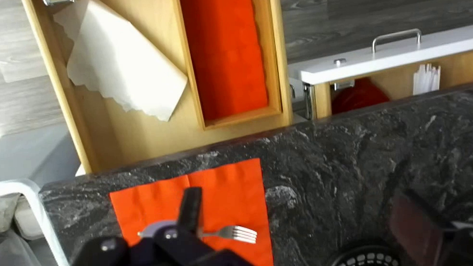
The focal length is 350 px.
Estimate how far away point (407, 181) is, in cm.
66.9
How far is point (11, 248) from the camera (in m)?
1.02
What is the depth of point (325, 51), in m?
1.45
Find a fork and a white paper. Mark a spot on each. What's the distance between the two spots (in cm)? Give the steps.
Fork: at (238, 233), depth ≈ 61.6 cm
White paper: at (118, 65), depth ≈ 61.8 cm
Offset in the image plane ≈ 36.2 cm
Depth offset = 61.8 - 61.6 = 0.2 cm
Total distance = √(offset in the image plane² + depth offset²) = √(36.2² + 0.2²) = 36.2 cm
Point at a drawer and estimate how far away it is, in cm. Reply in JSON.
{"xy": [121, 138], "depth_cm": 66.8}
